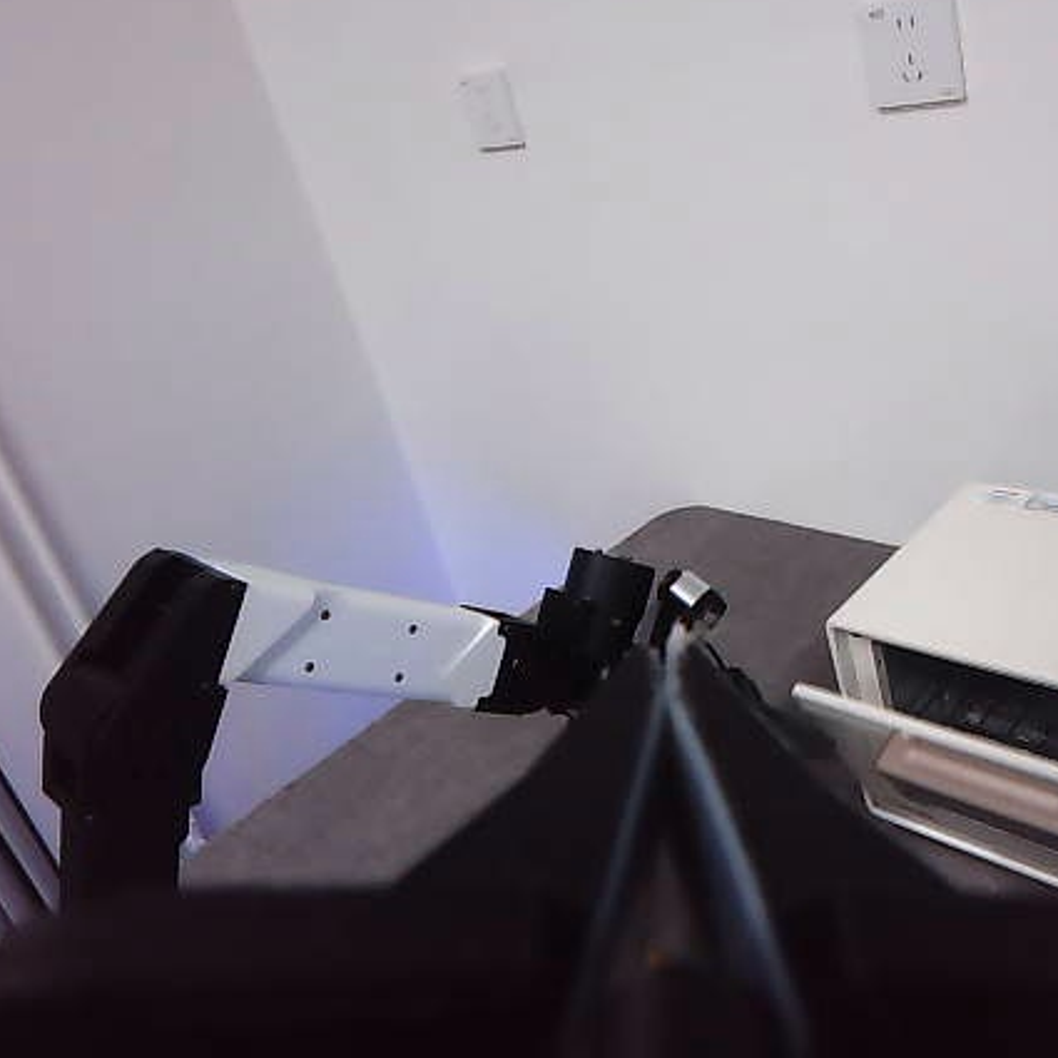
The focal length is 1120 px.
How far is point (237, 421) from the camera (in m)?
1.568
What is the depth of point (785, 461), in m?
1.217
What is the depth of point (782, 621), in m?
1.092
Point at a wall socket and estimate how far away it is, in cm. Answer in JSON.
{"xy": [907, 31], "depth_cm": 90.0}
